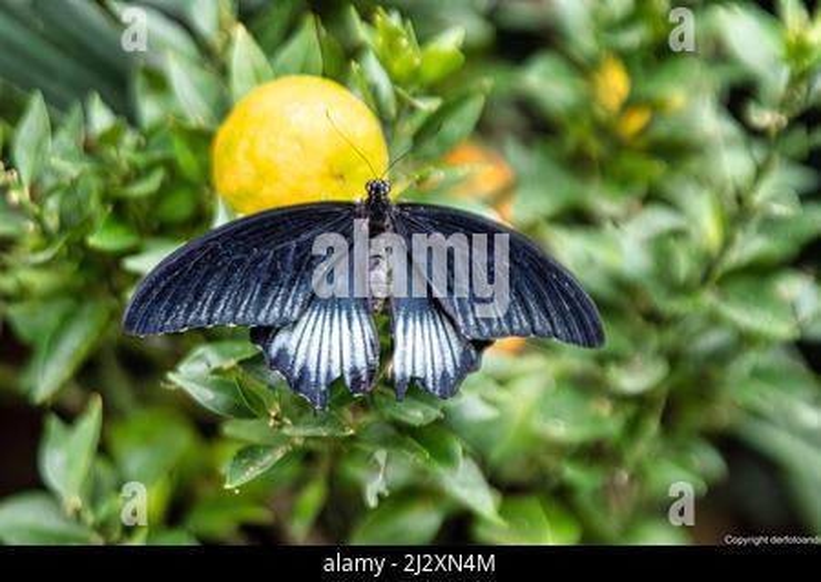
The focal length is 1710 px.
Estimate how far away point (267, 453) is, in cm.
44.3
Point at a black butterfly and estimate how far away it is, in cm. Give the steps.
Position in the image: (343, 322)
Opposite edges: (139, 285), (595, 307)
Size in pixels = √((595 - 139)² + (307 - 285)²) = 457 px
Physical size ≈ 11.3 cm
Distance = focal length · physical size / size in pixels = 1710 · 11.3 / 457 = 42.3 cm
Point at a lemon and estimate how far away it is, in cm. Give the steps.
Position in the image: (296, 145)
Opposite edges: (212, 161), (380, 130)
Size in pixels = √((380 - 212)² + (161 - 130)²) = 171 px
Physical size ≈ 4.4 cm
Distance = focal length · physical size / size in pixels = 1710 · 4.4 / 171 = 44.0 cm
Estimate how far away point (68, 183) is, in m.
0.477
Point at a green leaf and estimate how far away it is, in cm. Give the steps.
Position in the image: (70, 453)
Opposite edges: (62, 502), (93, 394)
Size in pixels = √((93 - 62)² + (502 - 394)²) = 112 px
Physical size ≈ 3.3 cm
Distance = focal length · physical size / size in pixels = 1710 · 3.3 / 112 = 50.4 cm
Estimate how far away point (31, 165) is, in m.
0.477
